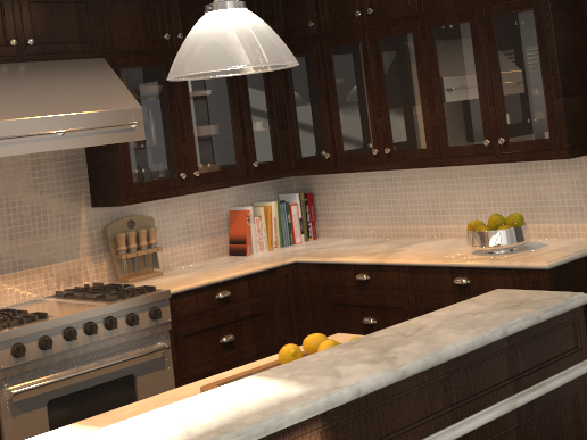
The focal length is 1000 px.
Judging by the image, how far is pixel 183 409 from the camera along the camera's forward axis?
223 centimetres

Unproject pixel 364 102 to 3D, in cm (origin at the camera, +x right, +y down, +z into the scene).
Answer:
(40, -66, 561)

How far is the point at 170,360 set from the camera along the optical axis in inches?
204

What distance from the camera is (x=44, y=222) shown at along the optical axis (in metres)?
5.41

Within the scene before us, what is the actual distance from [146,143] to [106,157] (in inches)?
8.8

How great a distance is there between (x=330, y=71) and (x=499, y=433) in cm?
347

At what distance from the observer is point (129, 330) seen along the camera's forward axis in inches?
196

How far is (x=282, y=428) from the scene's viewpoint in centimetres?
210

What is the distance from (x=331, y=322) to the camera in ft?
18.5

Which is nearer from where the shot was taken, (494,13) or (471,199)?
(494,13)

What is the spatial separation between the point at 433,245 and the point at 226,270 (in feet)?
3.74

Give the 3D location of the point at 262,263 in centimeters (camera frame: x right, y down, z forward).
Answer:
(-17, 23, 569)

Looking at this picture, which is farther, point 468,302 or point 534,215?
point 534,215

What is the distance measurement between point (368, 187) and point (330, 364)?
3.72 meters

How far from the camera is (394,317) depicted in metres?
5.29

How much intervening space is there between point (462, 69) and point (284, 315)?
1.70m

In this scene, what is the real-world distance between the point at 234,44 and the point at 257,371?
1.20 metres

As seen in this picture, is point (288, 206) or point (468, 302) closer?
point (468, 302)

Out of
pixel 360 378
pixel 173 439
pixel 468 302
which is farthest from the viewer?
pixel 468 302

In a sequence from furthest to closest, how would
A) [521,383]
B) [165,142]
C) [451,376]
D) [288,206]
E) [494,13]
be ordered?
[288,206], [165,142], [494,13], [521,383], [451,376]

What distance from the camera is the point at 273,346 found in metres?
5.67

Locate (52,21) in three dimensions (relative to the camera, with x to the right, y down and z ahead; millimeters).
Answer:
(-1230, -1015, 5101)

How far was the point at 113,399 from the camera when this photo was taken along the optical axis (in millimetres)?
4991
